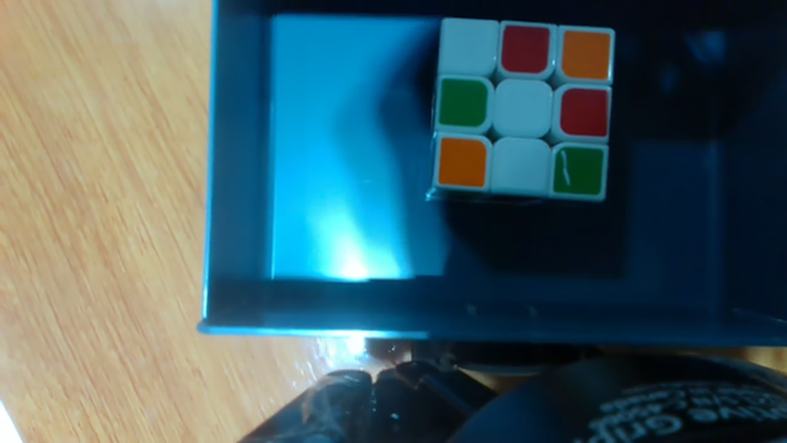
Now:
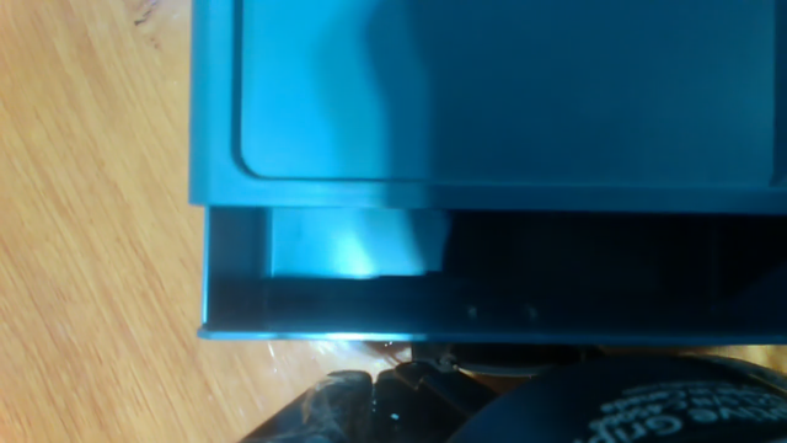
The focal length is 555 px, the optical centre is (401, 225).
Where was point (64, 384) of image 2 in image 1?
[69, 223]
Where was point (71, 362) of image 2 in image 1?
[77, 201]
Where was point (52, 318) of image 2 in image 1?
[58, 156]
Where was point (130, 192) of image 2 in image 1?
[138, 32]
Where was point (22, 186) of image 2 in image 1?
[32, 26]
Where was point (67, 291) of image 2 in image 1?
[73, 130]
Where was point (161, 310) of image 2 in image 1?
[168, 150]
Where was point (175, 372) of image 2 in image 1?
[181, 211]
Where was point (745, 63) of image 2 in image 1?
out of view
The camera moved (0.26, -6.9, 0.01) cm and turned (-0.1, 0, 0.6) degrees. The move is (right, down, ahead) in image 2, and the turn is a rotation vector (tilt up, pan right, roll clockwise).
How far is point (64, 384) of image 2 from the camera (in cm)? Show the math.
Same point in image 1: (69, 223)
Lens distortion: small
With the camera's turn undone = (69, 223) rotated by (0.1, 0, -0.6) degrees = (69, 226)
Shift in y = 226 − 384 = -158 px
Pixels from centre = 226 − 225 = 1 px
Depth = (focal length × move down − pixels from centre × move ahead) / shift = (555 × (-6.9) − 1 × 0.01) / (-158) = (-3829.5 − 0.01) / (-158) = -3829.51 / (-158) = 24.2 cm
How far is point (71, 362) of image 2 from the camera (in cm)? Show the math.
Same point in image 1: (77, 201)
Lens distortion: small
With the camera's turn undone = (77, 201) rotated by (0.1, 0, -0.6) degrees = (77, 203)
Shift in y = 203 − 362 = -159 px
Pixels from centre = 203 − 225 = -22 px
Depth = (focal length × move down − pixels from centre × move ahead) / shift = (555 × (-6.9) − (-22) × 0.01) / (-159) = (-3829.5 − (-0.22)) / (-159) = -3829.28 / (-159) = 24.1 cm
